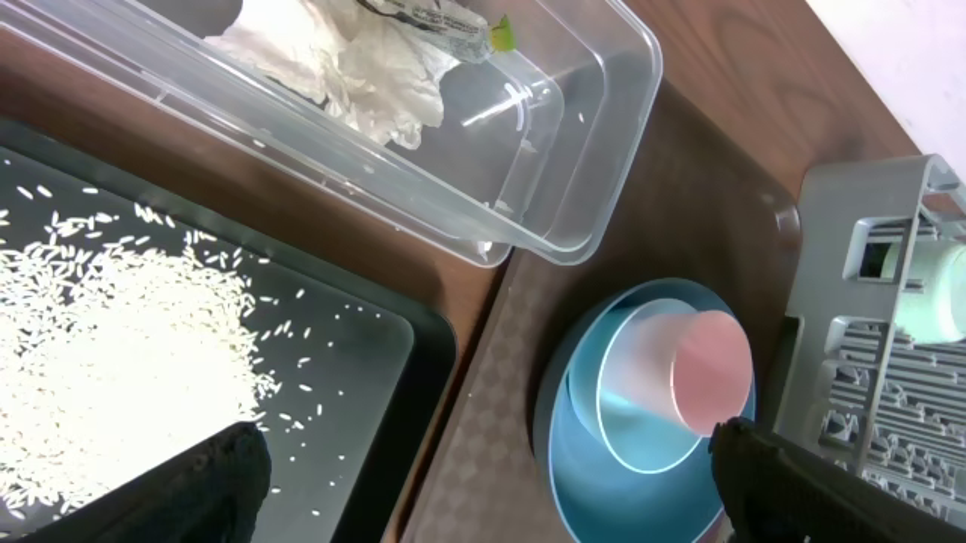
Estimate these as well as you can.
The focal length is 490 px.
1. If I rotate the picture 90 degrees clockwise, is the gripper below or above the pink cup at <679, 355>? Return JSON.
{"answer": "above"}
2. Is more or less of the pink cup at <679, 355> found on the photo's left half than on its right half? Return JSON.
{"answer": "less"}
